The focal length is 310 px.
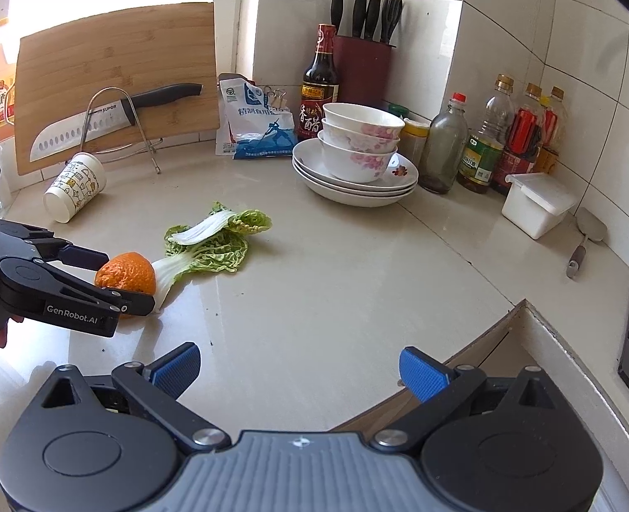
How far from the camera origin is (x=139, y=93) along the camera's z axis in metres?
0.380

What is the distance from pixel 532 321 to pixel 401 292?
0.190m

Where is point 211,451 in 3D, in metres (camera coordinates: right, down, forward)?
(-0.019, 0.036, 0.047)

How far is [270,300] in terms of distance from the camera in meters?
0.267

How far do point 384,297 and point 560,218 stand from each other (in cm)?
50.0

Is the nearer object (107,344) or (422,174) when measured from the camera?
(107,344)

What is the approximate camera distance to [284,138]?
50.0 centimetres

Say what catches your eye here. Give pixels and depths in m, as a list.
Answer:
- salt bag (253,119): 0.485 m
- knife (104,119): 0.359 m
- peel (127,275): 0.226 m
- cutting board (104,52): 0.326 m
- white box (536,202): 0.405 m
- printed paper cup (77,186): 0.308 m

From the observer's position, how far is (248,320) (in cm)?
24.7

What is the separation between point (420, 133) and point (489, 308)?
32.7 centimetres

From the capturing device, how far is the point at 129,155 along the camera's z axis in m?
0.482

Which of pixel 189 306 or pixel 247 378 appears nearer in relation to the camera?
pixel 247 378

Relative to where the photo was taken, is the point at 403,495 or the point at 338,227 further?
the point at 338,227

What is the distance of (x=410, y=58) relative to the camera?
492mm

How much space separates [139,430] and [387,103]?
666 mm

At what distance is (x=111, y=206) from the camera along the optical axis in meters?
0.353

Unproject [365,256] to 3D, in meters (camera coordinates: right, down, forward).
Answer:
(0.055, 0.000, 0.333)

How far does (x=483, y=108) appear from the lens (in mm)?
496
